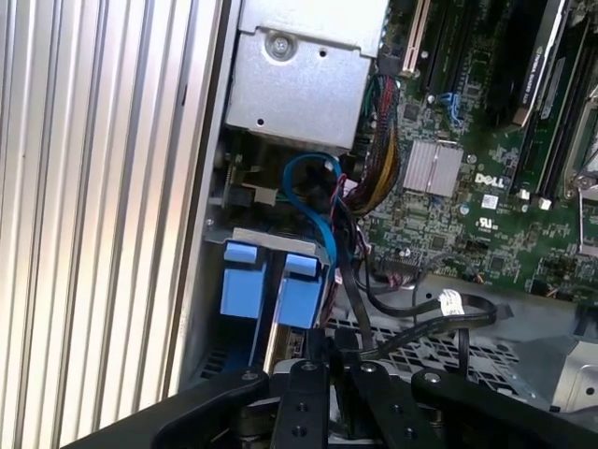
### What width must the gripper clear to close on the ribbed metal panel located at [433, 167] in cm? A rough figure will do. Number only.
4

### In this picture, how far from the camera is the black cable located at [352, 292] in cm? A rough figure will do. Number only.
23

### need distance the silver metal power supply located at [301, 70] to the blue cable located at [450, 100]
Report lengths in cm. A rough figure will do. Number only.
18

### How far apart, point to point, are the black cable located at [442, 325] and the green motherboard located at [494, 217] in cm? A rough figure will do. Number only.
17

